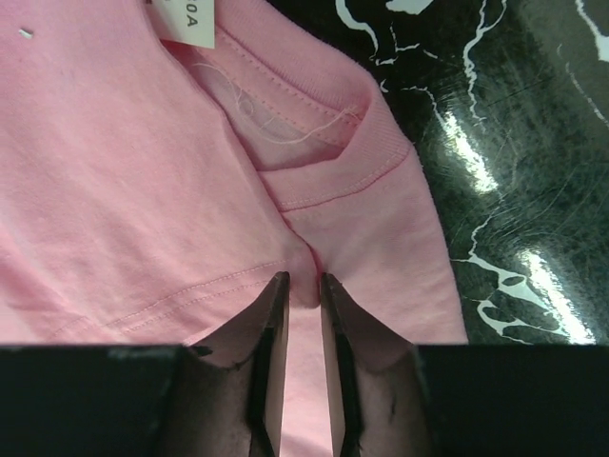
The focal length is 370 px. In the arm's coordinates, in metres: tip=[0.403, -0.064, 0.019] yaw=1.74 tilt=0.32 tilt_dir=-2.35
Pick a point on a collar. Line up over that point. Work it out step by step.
Collar: pixel (314, 105)
Going straight down, the gripper lands at: (304, 279)
Gap right in the image: about 0.004 m
Gap up in the image: about 0.068 m
Image right, in the arm's axes = (cos(yaw), sin(yaw)) = (cos(1.74), sin(1.74)) = (-0.168, 0.986)
Image up, in the arm's axes = (-sin(yaw), cos(yaw)) = (-0.986, -0.168)
Move = gap right * image right + gap up * image up = 0.004 * (-0.168, 0.986) + 0.068 * (-0.986, -0.168) = (-0.068, -0.007) m
Goal = tip + move = (0.403, -0.064) + (-0.068, -0.007) = (0.335, -0.071) m
Length of the move = sqrt((-0.068)^2 + (-0.007)^2) = 0.068 m
Lined up before the move (within 0.02 m)? 0.068 >= 0.02, so no
